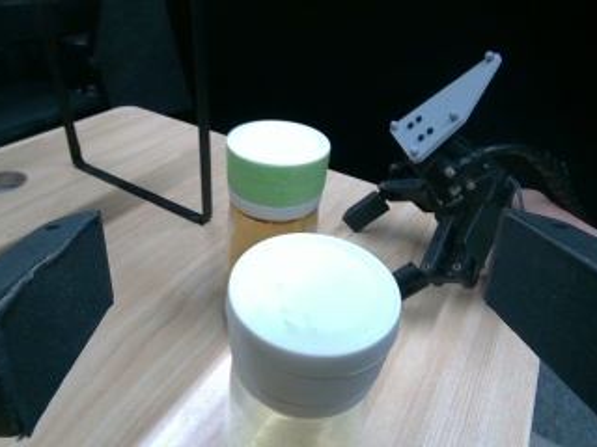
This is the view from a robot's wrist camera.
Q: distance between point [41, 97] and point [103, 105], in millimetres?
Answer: 148 mm
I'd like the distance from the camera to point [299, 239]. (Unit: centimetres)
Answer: 12.8 cm
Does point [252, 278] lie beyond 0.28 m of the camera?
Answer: No
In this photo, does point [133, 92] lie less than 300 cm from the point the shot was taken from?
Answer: Yes
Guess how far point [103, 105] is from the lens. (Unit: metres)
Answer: 1.060 m
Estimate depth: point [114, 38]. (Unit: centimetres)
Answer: 105.3 cm
